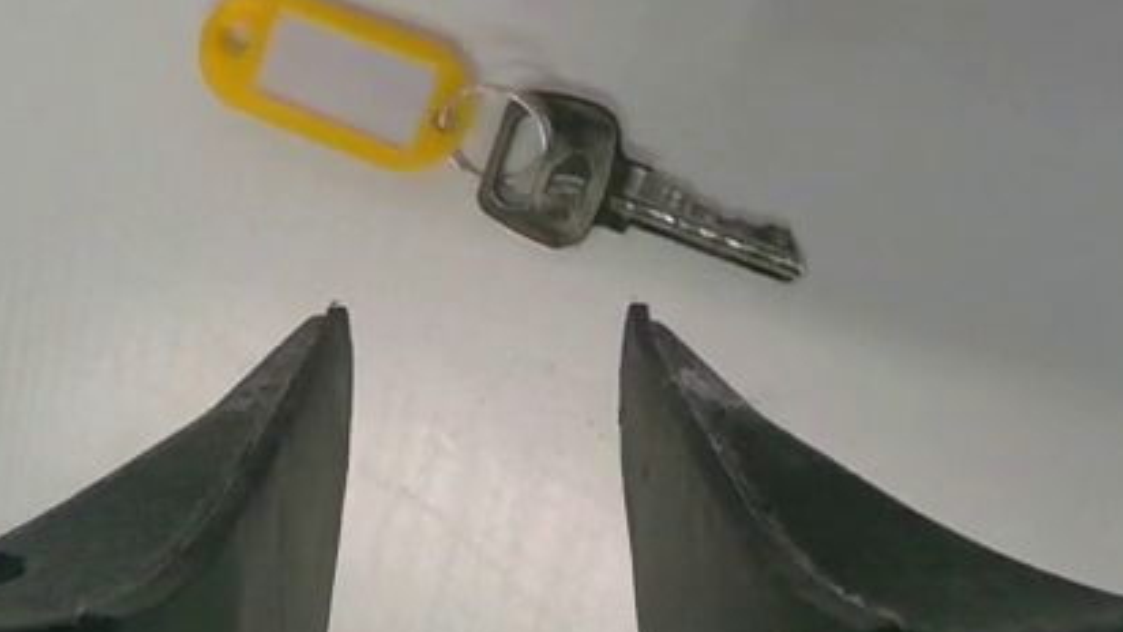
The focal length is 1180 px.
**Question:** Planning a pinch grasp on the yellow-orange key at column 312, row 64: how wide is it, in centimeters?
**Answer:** 2.3 centimeters.

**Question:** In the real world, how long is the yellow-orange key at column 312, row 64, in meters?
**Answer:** 0.049 meters.

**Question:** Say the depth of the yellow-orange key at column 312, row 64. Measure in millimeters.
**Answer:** 201 millimeters.

